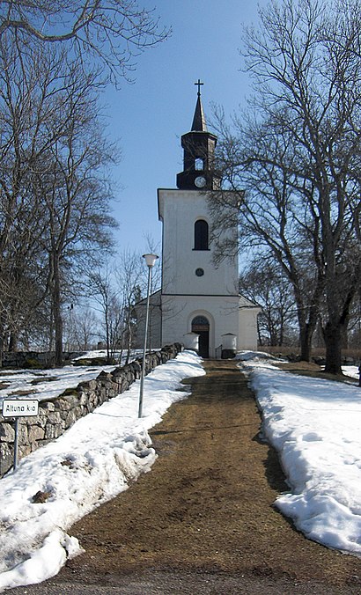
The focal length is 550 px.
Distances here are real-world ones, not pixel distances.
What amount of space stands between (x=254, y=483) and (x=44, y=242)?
22371 millimetres

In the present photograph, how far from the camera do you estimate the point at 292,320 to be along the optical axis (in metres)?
42.0

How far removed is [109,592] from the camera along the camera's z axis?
454 cm

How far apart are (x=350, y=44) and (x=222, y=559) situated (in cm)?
1966

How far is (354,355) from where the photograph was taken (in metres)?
40.8

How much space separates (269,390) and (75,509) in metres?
9.55

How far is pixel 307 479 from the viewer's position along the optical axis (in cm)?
696

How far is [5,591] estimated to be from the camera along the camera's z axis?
4.62 m

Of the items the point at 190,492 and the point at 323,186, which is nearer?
the point at 190,492

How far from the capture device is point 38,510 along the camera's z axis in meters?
6.07

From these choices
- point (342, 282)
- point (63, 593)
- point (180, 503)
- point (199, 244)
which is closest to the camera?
point (63, 593)

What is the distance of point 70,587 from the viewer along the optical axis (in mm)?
4672

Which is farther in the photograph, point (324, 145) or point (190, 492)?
point (324, 145)

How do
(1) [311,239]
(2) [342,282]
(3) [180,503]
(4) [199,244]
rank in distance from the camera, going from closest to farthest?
(3) [180,503], (2) [342,282], (1) [311,239], (4) [199,244]

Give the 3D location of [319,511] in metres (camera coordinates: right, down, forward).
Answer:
(1.47, 2.28, 5.90)

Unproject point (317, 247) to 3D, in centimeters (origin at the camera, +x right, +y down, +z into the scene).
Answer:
(649, -236, 2630)

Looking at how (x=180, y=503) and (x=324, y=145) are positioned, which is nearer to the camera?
(x=180, y=503)

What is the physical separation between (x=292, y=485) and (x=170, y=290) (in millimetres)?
32651

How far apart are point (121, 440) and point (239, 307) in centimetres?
3075

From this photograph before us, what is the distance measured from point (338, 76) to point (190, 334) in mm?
20245

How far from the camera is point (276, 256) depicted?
27312mm

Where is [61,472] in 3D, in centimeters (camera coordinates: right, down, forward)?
(-156, 228, 723)

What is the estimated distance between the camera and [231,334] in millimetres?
38219
